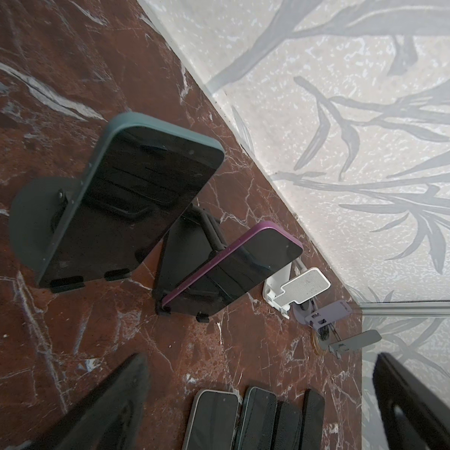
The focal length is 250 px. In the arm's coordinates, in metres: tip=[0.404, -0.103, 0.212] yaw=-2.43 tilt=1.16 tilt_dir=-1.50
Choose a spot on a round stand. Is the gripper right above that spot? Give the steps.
Round stand: pixel (29, 222)
Spot straight below the gripper: (56, 347)
Offset right in the image ~ -0.041 m
Offset up in the image ~ 0.088 m
Image right, in the arm's axes = (cos(yaw), sin(yaw)) = (cos(-2.43), sin(-2.43)) = (-0.757, -0.653)
Image up, in the arm's axes = (-sin(yaw), cos(yaw)) = (0.653, -0.757)
Move = offset right * image right + offset up * image up = -0.041 * (-0.757, -0.653) + 0.088 * (0.653, -0.757) = (0.089, -0.040) m
Goal = tip + move = (0.404, -0.103) + (0.089, -0.040) = (0.493, -0.143) m
Length of the move = sqrt(0.089**2 + (-0.040)**2) = 0.098 m
Lined up (within 0.02 m)? 0.098 >= 0.02, so no
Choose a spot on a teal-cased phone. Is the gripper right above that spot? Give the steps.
Teal-cased phone: pixel (132, 203)
Spot straight below the gripper: (56, 347)
Offset right in the image ~ -0.019 m, after correcting for the viewing angle (in raw pixels, the point is right of the landing spot)
Offset up in the image ~ 0.079 m
Image right, in the arm's axes = (cos(yaw), sin(yaw)) = (cos(-2.43), sin(-2.43)) = (-0.757, -0.653)
Image up, in the arm's axes = (-sin(yaw), cos(yaw)) = (0.653, -0.757)
Move = offset right * image right + offset up * image up = -0.019 * (-0.757, -0.653) + 0.079 * (0.653, -0.757) = (0.066, -0.047) m
Goal = tip + move = (0.404, -0.103) + (0.066, -0.047) = (0.470, -0.150) m
Length of the move = sqrt(0.066**2 + (-0.047)**2) = 0.081 m
Lined up (within 0.02 m)? 0.081 >= 0.02, so no
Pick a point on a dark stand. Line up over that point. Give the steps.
Dark stand: pixel (180, 253)
Spot straight below the gripper: (56, 347)
Offset right in the image ~ 0.102 m
Offset up in the image ~ 0.092 m
Image right, in the arm's axes = (cos(yaw), sin(yaw)) = (cos(-2.43), sin(-2.43)) = (-0.757, -0.653)
Image up, in the arm's axes = (-sin(yaw), cos(yaw)) = (0.653, -0.757)
Move = offset right * image right + offset up * image up = 0.102 * (-0.757, -0.653) + 0.092 * (0.653, -0.757) = (-0.017, -0.136) m
Goal = tip + move = (0.404, -0.103) + (-0.017, -0.136) = (0.387, -0.239) m
Length of the move = sqrt((-0.017)**2 + (-0.136)**2) = 0.137 m
Lined up before moving (within 0.02 m)? 0.137 >= 0.02, so no
